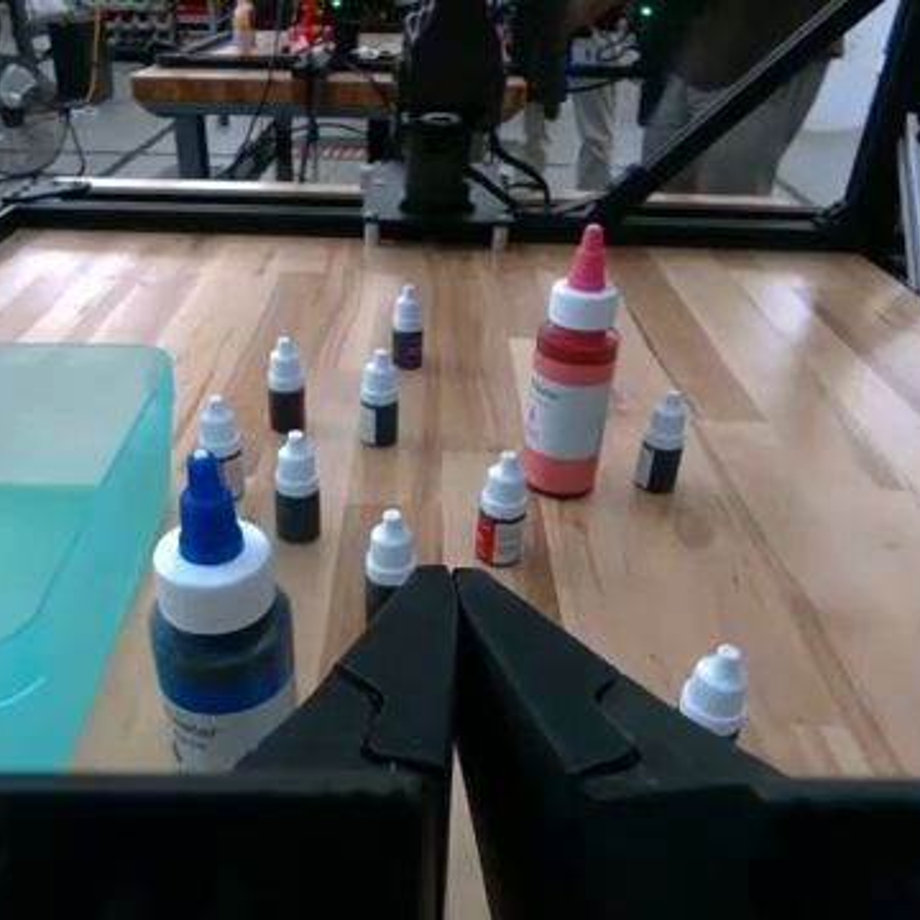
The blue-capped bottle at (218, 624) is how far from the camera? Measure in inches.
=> About 7.2 in
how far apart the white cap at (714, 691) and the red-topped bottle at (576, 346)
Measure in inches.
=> About 6.2 in
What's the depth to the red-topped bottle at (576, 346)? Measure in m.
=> About 0.344 m
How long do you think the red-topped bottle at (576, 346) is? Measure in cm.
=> About 11.9 cm
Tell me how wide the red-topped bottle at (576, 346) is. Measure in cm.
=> About 3.5 cm
